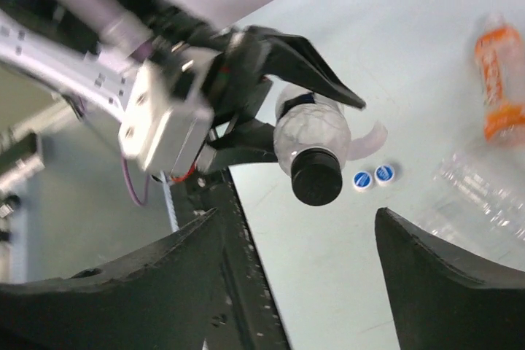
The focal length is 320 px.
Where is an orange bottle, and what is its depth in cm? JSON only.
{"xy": [512, 123], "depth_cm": 40.2}
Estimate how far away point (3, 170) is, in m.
0.719
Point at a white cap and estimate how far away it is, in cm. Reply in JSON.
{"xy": [362, 179], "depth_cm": 48.3}
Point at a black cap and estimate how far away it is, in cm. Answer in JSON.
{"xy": [316, 167], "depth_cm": 17.6}
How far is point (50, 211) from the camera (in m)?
0.662
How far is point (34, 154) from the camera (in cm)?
71.3
